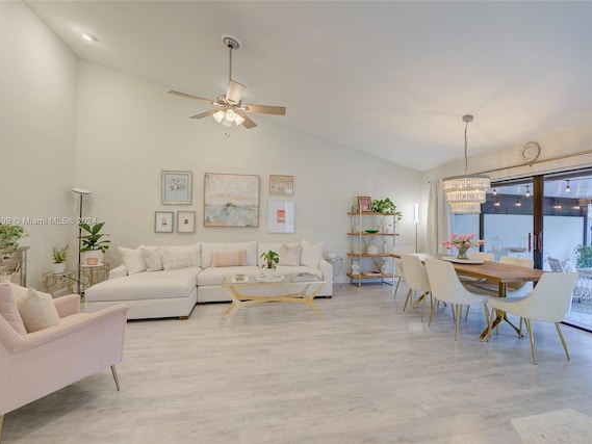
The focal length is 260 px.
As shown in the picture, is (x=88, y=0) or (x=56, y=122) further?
(x=56, y=122)

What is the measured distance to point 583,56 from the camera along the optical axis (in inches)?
83.9

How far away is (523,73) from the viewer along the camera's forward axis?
95.2 inches

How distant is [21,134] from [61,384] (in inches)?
132

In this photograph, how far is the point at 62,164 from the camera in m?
4.15

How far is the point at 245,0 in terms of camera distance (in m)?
2.35

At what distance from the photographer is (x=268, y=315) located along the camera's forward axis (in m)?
3.46

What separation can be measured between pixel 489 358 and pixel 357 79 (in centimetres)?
322

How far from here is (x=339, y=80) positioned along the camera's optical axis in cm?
318

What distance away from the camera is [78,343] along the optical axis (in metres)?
1.70

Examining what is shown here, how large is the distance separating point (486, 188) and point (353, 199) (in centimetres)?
263

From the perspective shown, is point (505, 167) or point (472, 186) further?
point (505, 167)

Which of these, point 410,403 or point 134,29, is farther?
point 134,29

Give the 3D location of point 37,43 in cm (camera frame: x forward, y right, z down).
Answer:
(353, -350, -243)

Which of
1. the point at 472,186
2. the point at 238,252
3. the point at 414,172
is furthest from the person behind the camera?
the point at 414,172

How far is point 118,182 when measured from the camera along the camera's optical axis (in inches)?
181

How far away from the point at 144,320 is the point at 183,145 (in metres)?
3.08

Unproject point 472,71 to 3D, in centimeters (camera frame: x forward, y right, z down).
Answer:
(252, 172, -147)

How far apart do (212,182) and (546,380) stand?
4981 millimetres

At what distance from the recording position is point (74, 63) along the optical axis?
430cm

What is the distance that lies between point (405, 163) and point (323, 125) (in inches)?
84.6

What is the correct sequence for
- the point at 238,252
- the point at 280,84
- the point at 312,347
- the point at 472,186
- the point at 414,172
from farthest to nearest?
the point at 414,172 > the point at 238,252 > the point at 280,84 > the point at 472,186 > the point at 312,347

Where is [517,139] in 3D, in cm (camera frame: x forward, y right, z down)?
(364, 312, -116)
